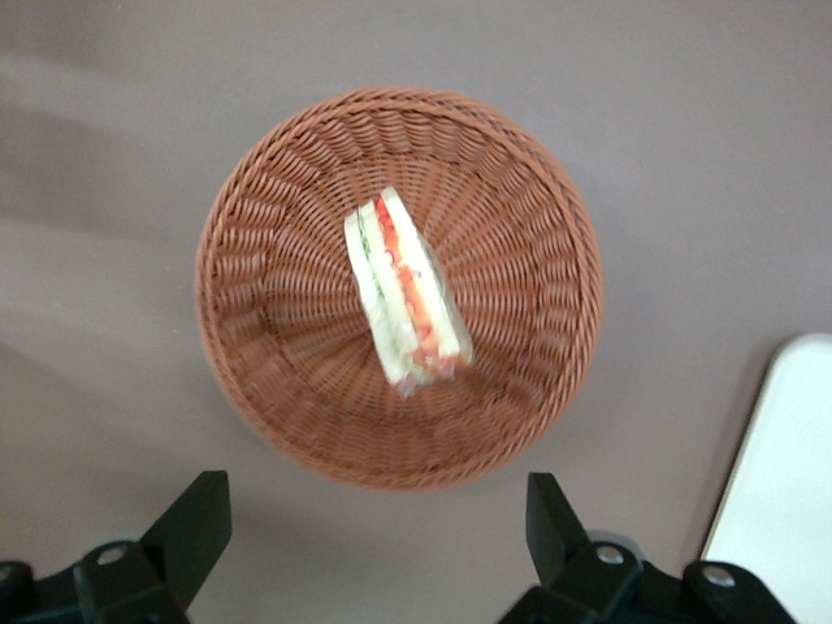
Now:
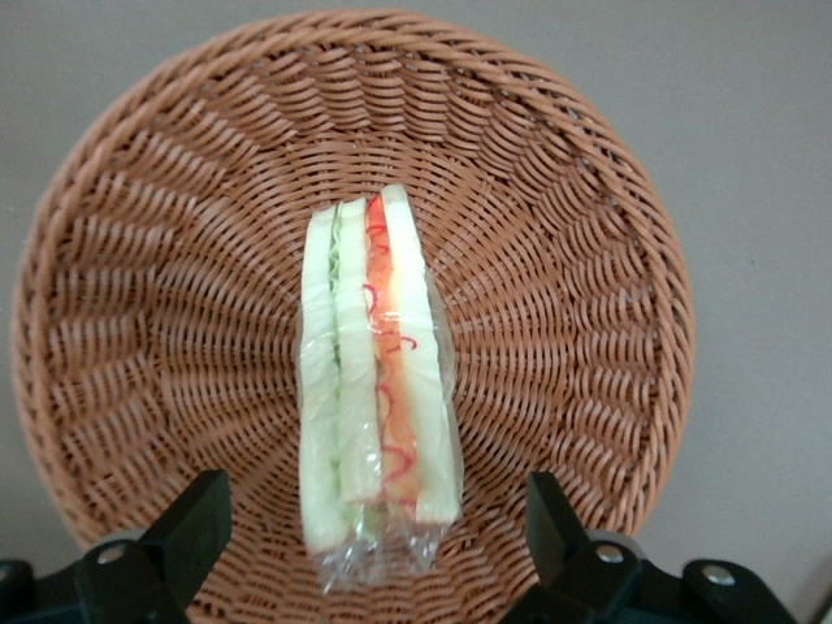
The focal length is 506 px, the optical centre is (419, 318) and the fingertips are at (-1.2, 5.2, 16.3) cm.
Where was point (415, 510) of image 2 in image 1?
[438, 351]
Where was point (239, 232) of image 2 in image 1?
[304, 242]
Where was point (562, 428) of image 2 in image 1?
[538, 308]
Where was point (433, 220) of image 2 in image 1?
[418, 200]
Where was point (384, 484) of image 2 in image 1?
[419, 343]
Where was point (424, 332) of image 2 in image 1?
[423, 266]
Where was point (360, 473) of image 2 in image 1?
[406, 341]
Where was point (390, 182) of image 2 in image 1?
[385, 185]
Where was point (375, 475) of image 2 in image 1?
[414, 340]
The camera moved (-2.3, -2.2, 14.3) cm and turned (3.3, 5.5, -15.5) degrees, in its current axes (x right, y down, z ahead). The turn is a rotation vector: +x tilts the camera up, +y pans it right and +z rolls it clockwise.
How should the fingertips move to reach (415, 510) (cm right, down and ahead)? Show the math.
In image 1: (438, 351)
Lens distortion: small
Without the rotation = (438, 351) rotated by (-3.3, -5.5, 15.5) degrees = (376, 378)
Disparity in y = 378 − 510 = -132 px
Pixels from centre = 378 − 318 = 60 px
Depth = (focal length × move down − pixels from centre × move ahead) / disparity = (506 × (-2.2) − 60 × 14.3) / (-132) = (-1113.2 − 858) / (-132) = -1971.2 / (-132) = 14.9 cm
Right of the camera = (x − centre x) × depth / focal length = (415 − 419) × 14.9 / 506 = -0.1 cm
Down from the camera = (y − centre y) × depth / focal length = (510 − 318) × 14.9 / 506 = 5.7 cm
Offset = (right, down, depth) − fingertips = (-0.1, 5.7, 14.9) − (-1.2, 5.2, 16.3) = (1.1, 0.5, -1.4) cm
Would the fingertips close on that exact spot? yes
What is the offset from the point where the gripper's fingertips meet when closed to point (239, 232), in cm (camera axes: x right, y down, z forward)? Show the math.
In image 1: (304, 242)
Lens distortion: small
Without the rotation = (304, 242) rotated by (-3.3, -5.5, 15.5) degrees = (275, 235)
Disparity in x = 275 − 239 = 36 px
Pixels from centre = 275 − 419 = -144 px
Depth = (focal length × move right − pixels from centre × move ahead) / disparity = (506 × (-2.3) − (-144) × 14.3) / 36 = (-1163.8 − (-2059.2)) / 36 = 895.4 / 36 = 24.9 cm
Right of the camera = (x − centre x) × depth / focal length = (239 − 419) × 24.9 / 506 = -8.9 cm
Down from the camera = (y − centre y) × depth / focal length = (232 − 318) × 24.9 / 506 = -4.2 cm
Offset = (right, down, depth) − fingertips = (-8.9, -4.2, 24.9) − (-1.2, 5.2, 16.3) = (-7.7, -9.4, 8.6) cm
Would the fingertips close on that exact spot? no
